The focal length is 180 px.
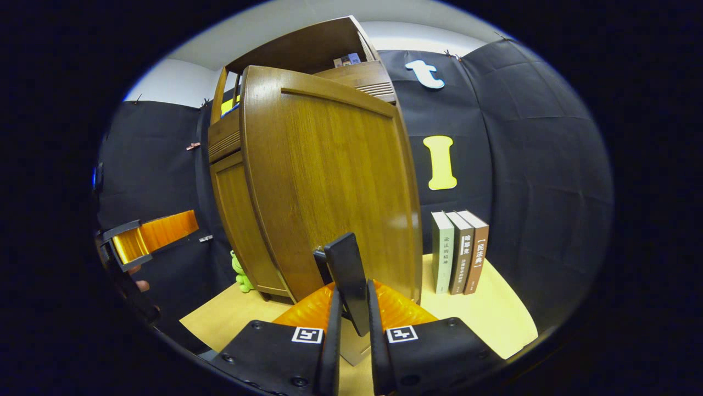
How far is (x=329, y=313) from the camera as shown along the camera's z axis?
0.278 feet

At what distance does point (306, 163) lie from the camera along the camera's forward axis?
150 millimetres

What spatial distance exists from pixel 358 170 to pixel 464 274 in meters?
0.495

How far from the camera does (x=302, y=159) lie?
0.480 feet

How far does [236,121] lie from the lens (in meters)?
0.361

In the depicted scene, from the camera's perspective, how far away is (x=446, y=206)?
32.91 inches

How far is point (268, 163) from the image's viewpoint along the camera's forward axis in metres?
0.117

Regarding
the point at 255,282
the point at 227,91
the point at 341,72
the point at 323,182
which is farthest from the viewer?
the point at 227,91

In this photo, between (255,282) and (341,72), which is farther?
(255,282)

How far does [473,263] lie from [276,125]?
55.8 centimetres

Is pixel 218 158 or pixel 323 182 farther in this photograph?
pixel 218 158

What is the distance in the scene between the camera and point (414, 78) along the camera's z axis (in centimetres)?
70.6

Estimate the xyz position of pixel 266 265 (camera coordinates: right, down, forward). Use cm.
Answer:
(-26.9, 22.4, 46.7)

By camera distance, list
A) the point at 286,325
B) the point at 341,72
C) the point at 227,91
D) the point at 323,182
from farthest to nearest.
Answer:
the point at 227,91 → the point at 341,72 → the point at 323,182 → the point at 286,325

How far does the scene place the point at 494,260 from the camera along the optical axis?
80.8 cm

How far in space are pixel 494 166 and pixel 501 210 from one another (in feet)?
0.948

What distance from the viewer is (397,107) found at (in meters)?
0.296

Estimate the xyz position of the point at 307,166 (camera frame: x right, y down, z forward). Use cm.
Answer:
(-4.0, -3.7, 15.2)

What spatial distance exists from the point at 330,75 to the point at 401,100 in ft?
1.987

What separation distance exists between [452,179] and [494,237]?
52.3cm

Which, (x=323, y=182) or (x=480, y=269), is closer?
(x=323, y=182)

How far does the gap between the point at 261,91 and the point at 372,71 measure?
0.309 m

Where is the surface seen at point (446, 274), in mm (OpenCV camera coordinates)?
(300, 261, 464)
